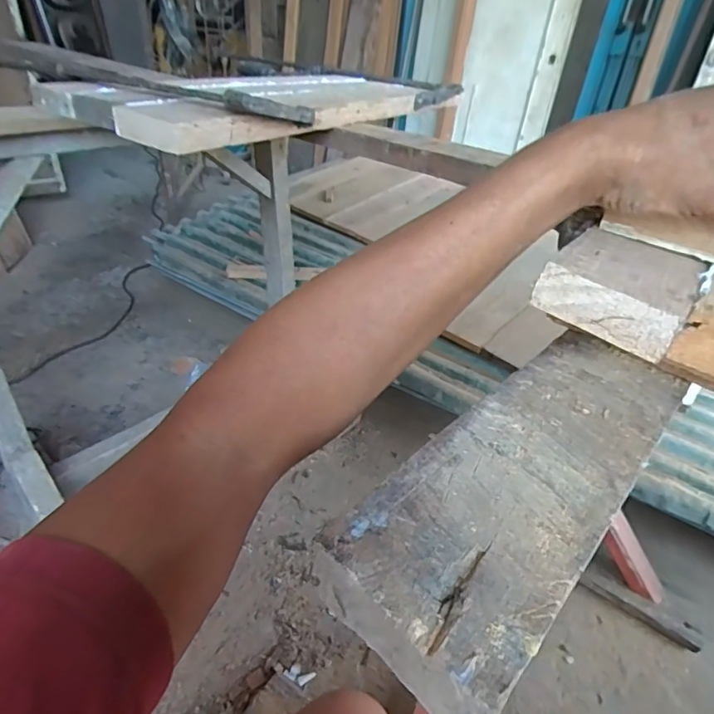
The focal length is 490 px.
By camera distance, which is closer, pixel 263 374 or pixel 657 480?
pixel 263 374

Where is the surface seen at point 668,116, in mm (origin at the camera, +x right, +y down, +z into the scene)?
(165, -128, 262)

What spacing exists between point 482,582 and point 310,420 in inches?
4.86

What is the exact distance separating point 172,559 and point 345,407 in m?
0.115

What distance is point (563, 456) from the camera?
0.820 feet

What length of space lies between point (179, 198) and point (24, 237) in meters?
0.747

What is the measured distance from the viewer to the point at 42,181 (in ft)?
7.806

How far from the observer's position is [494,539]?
204mm

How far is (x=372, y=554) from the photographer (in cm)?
19.2

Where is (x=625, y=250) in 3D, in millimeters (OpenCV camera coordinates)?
(168, -67, 308)

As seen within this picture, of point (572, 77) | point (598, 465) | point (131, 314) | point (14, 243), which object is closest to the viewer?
point (598, 465)

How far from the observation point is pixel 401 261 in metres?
0.269

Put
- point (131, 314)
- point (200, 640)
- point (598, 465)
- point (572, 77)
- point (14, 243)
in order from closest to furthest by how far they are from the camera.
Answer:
point (598, 465), point (200, 640), point (131, 314), point (14, 243), point (572, 77)

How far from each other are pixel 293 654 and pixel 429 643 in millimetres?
927

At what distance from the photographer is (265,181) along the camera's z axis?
3.987 feet

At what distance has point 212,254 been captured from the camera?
1793 millimetres

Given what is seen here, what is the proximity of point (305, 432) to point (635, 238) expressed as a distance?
0.247 metres

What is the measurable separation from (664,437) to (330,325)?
1193 mm

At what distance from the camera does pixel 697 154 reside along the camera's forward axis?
255mm

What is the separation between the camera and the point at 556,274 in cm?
27.3

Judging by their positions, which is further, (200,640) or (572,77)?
(572,77)

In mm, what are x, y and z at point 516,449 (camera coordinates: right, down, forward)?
(81, 47, 250)

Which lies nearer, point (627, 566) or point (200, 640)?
point (200, 640)
